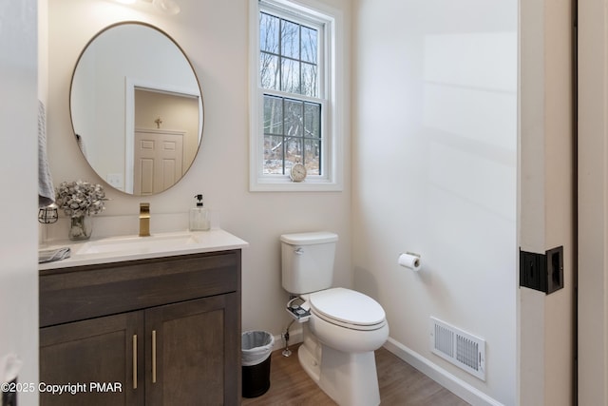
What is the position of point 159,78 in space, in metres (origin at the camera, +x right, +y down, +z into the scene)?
(-0.83, -0.71, 1.64)

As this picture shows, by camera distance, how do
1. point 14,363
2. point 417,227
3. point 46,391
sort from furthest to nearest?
point 417,227
point 46,391
point 14,363

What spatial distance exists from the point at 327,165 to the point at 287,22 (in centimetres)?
114

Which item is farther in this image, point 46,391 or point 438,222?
point 438,222

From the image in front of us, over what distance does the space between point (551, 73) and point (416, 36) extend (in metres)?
1.51

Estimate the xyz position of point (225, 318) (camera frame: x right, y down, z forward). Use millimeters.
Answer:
(-356, 523, 1304)

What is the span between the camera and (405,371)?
1.80 meters

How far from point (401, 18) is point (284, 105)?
972mm

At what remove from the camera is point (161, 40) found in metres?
1.62

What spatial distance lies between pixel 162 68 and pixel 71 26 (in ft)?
1.39

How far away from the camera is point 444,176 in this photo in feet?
5.49

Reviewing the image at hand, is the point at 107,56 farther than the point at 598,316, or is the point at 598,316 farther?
the point at 107,56

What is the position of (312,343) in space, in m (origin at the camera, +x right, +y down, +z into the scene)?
(0.05, 0.88, 1.80)

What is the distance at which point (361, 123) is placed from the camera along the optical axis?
227 cm

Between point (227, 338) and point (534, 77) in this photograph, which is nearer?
point (534, 77)

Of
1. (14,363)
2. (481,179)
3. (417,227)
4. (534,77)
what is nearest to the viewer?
(14,363)

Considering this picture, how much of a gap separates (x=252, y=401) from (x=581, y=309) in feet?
5.00

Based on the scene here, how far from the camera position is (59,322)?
3.28ft

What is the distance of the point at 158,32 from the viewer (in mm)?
1609

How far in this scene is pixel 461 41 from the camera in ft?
5.15

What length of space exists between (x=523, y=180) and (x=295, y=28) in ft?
7.13

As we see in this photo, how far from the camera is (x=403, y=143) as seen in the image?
1921 mm

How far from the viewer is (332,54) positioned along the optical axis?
2281mm
